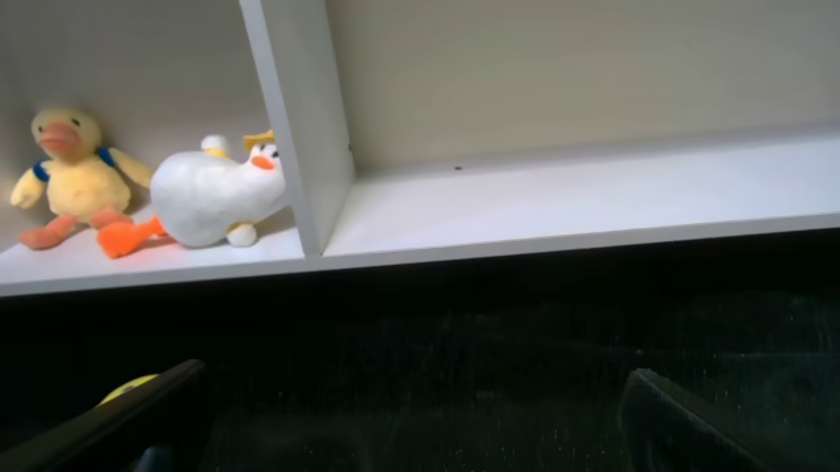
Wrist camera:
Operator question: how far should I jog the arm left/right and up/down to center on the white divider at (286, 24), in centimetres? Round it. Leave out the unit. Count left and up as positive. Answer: (9, 7)
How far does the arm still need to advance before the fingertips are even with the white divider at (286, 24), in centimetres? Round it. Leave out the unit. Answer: 24
